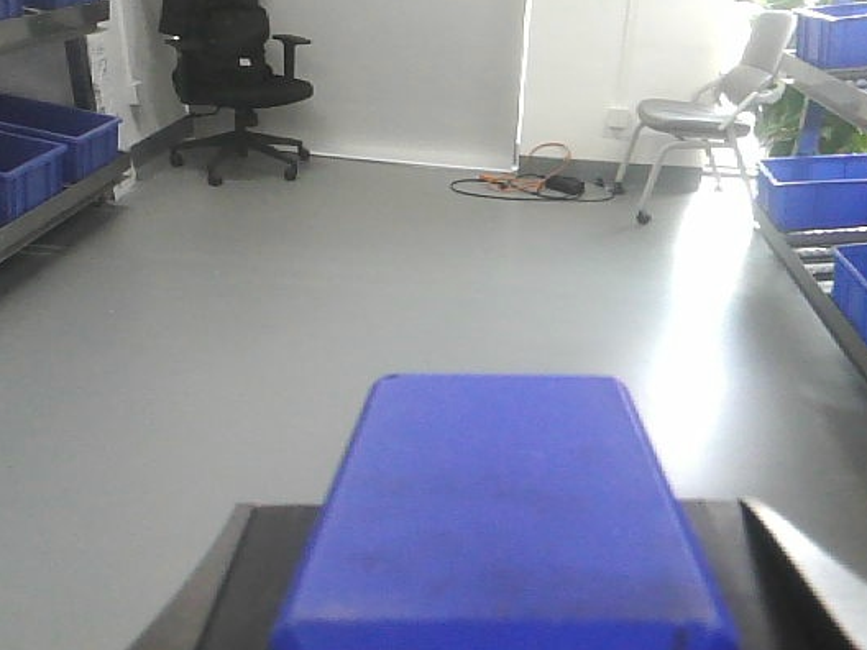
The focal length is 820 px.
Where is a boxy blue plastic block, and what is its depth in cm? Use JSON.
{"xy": [503, 593], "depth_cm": 7.6}
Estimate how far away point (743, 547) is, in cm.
9.8
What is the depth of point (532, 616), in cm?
7.3
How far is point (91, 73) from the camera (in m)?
3.168
